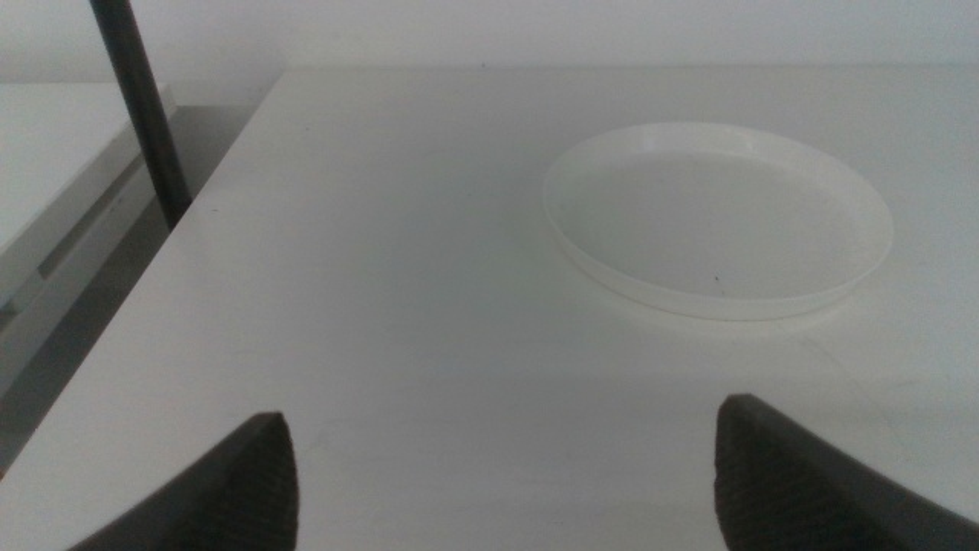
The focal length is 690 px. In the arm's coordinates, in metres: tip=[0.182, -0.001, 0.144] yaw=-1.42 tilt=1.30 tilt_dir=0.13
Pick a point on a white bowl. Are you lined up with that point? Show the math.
White bowl: at (716, 218)
Spot straight below the gripper: below the picture
Error right in the picture ≈ 0.133 m
Error up in the picture ≈ 0.261 m
Picture right, in the arm's axes = (cos(yaw), sin(yaw)) = (cos(-1.42), sin(-1.42)) = (0.150, -0.989)
Picture up, in the arm's axes = (-sin(yaw), cos(yaw)) = (0.989, 0.150)
Move = error right * picture right + error up * picture up = 0.133 * (0.150, -0.989) + 0.261 * (0.989, 0.150) = (0.278, -0.092) m
New position = tip + move = (0.182, -0.001) + (0.278, -0.092) = (0.460, -0.093) m
Length of the move = sqrt(0.278^2 + (-0.092)^2) = 0.293 m
Lined up (within 0.02 m)? 0.293 >= 0.02, so no
